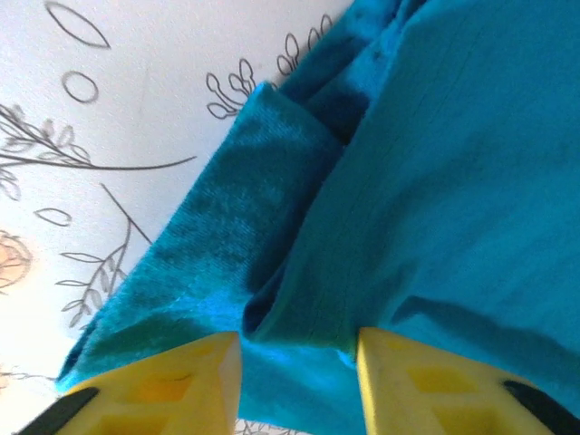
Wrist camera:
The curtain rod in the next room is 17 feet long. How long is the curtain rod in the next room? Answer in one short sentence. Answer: The curtain rod is 17 feet long.
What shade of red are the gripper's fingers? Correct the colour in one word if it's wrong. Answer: Yellow
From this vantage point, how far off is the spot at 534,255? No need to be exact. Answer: 12 cm
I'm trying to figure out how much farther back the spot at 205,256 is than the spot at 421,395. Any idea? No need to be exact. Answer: 2 cm
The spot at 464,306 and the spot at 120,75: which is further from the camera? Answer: the spot at 464,306
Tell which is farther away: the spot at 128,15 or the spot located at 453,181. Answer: the spot located at 453,181
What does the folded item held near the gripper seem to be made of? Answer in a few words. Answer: Soft, velvety fabric
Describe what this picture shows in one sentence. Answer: Two yellow gripper fingers are at the edge of a folded teal cloth lying on a white surface printed with line drawings of leaves and sprigs.
